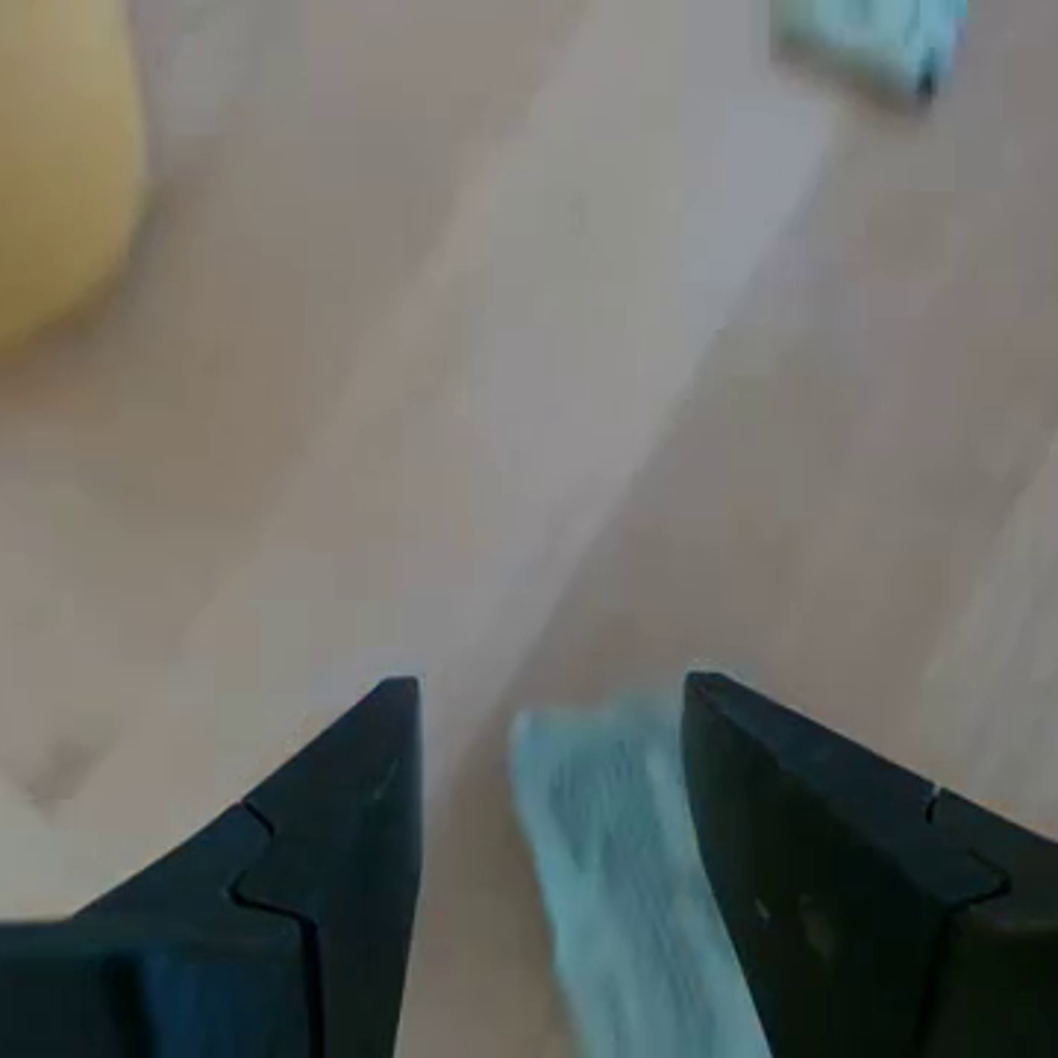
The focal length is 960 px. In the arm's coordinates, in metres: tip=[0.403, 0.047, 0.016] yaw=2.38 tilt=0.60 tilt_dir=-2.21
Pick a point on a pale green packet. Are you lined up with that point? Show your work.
Pale green packet: at (603, 853)
Going straight down, the gripper lands at: (545, 718)
Offset right in the image: about 0.007 m
Offset up in the image: about -0.017 m
Image right, in the arm's axes = (cos(yaw), sin(yaw)) = (cos(2.38), sin(2.38)) = (-0.724, 0.690)
Image up, in the arm's axes = (-sin(yaw), cos(yaw)) = (-0.690, -0.724)
Move = offset right * image right + offset up * image up = 0.007 * (-0.724, 0.690) + (-0.017) * (-0.690, -0.724) = (0.007, 0.017) m
Target = tip + move = (0.403, 0.047) + (0.007, 0.017) = (0.410, 0.064) m
Distance to move = sqrt(0.007^2 + 0.017^2) = 0.018 m
Lined up (within 0.02 m)? 0.018 < 0.02, so yes
